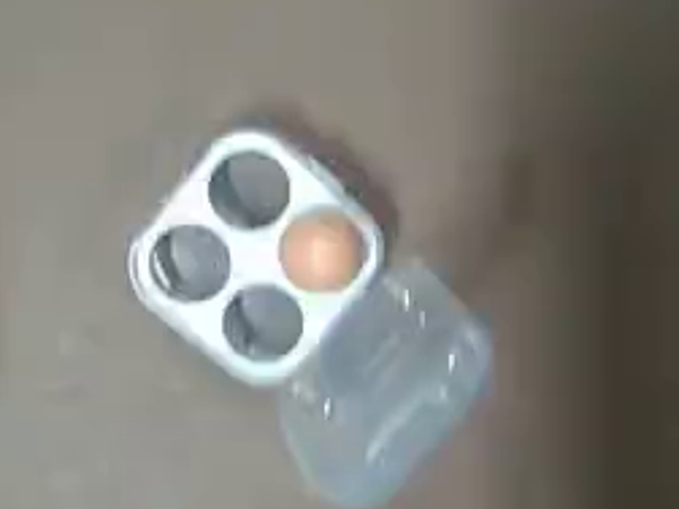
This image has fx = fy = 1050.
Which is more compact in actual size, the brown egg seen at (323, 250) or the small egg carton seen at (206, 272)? the brown egg
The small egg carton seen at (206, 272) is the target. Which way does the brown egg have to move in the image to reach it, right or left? left
